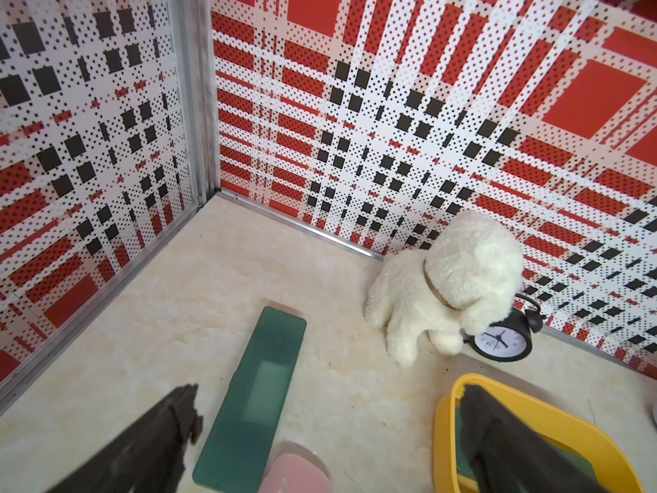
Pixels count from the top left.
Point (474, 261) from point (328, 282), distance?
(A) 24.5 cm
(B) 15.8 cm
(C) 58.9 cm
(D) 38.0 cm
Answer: A
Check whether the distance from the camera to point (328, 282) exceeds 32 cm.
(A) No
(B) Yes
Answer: B
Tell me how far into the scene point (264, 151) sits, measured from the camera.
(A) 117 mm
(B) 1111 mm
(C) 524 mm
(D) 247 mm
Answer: C
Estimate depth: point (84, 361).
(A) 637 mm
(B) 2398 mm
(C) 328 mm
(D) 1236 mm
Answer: C
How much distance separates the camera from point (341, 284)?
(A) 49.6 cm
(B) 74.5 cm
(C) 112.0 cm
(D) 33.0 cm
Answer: A
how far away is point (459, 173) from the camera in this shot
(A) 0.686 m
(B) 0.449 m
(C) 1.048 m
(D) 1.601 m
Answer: B
